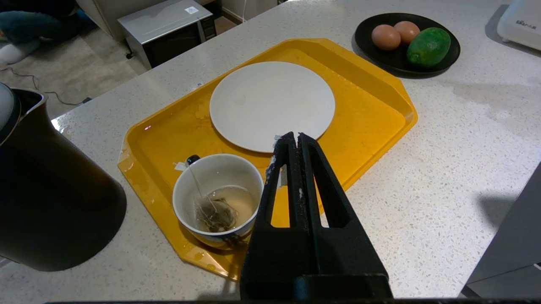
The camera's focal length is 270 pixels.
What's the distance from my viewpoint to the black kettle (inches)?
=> 10.8 in
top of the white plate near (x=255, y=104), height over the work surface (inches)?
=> 0.8 in
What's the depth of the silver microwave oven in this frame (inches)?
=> 62.5 in
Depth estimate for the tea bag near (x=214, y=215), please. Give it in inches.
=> 12.4 in
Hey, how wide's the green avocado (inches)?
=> 3.0 in
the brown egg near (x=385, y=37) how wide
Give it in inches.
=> 2.2 in
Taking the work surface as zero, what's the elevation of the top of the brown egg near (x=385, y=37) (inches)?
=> 1.8 in
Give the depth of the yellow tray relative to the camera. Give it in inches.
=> 18.4 in
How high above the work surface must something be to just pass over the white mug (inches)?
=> 3.8 in
